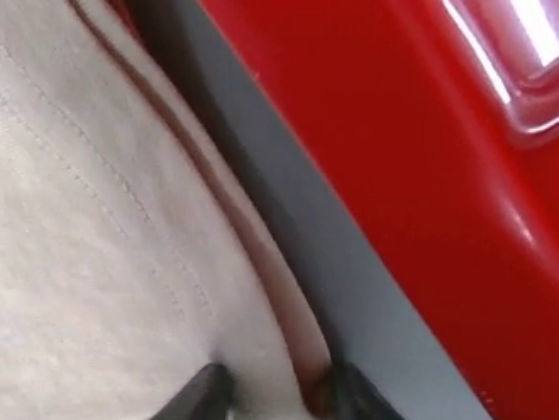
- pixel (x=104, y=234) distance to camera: 141 millimetres
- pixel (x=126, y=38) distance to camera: 125 millimetres
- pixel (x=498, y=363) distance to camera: 60 millimetres
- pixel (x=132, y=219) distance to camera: 137 millimetres
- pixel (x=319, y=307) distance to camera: 143 millimetres
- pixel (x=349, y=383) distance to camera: 124 millimetres
